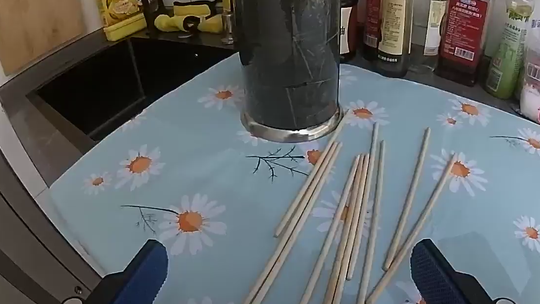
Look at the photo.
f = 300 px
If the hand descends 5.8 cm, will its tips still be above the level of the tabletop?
Yes.
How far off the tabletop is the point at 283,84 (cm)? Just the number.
6.4
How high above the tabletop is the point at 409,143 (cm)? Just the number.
0.0
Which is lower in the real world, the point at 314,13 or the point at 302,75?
point at 302,75
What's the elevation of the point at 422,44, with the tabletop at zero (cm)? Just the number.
5.1
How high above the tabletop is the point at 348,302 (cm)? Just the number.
0.0
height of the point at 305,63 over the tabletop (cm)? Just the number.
8.6
